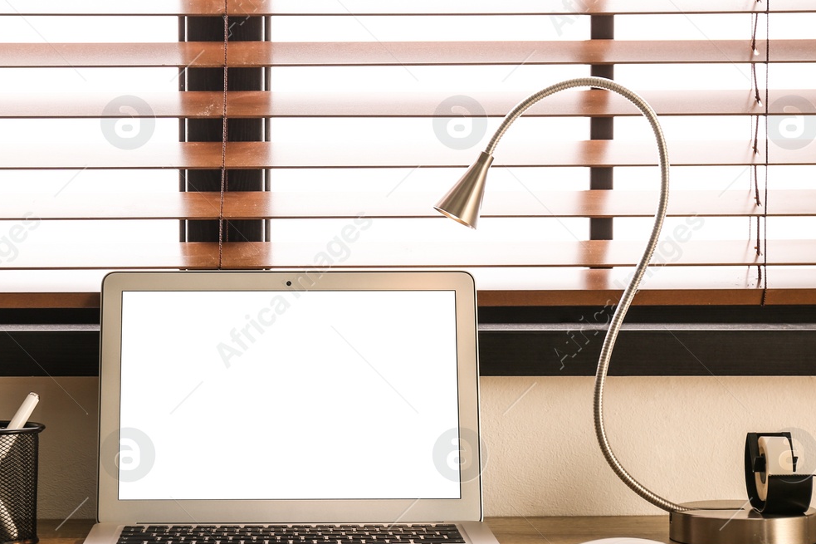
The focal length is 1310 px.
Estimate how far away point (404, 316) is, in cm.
116.1
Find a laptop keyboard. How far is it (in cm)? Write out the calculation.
Location: (288, 535)
Edges: (115, 543), (464, 537)
Span in the image = √((464 - 115)² + (543 - 537)²) = 349 px
Physical span ≈ 28.3 cm
Depth = focal length · physical span / span in the image = 1310 · 28.3 / 349 = 106.2 cm
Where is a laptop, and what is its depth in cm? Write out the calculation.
Location: (288, 426)
Edges: (101, 422), (476, 430)
Span in the image = √((476 - 101)² + (430 - 422)²) = 375 px
Physical span ≈ 32.5 cm
Depth = focal length · physical span / span in the image = 1310 · 32.5 / 375 = 113.5 cm
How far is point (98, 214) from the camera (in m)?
1.259
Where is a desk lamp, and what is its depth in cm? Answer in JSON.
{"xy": [681, 517], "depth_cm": 110.3}
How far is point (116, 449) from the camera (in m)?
1.130
